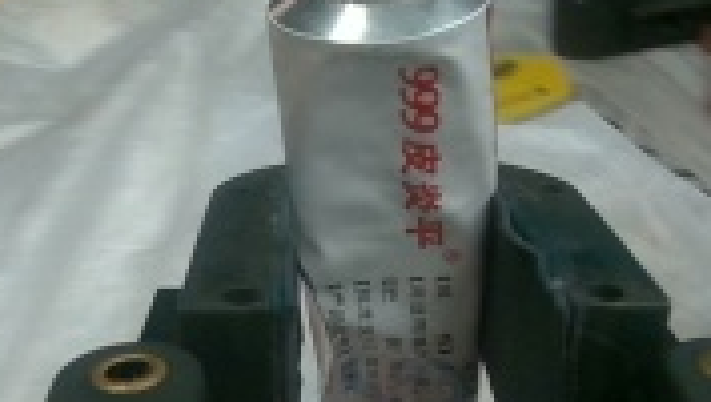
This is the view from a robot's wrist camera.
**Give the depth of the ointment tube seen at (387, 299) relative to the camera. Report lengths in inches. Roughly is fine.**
4

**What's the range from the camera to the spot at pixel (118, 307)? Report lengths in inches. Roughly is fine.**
13

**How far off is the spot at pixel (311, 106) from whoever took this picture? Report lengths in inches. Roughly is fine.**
4

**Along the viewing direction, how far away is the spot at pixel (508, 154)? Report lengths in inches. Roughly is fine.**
17

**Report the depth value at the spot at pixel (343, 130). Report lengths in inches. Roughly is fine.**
4

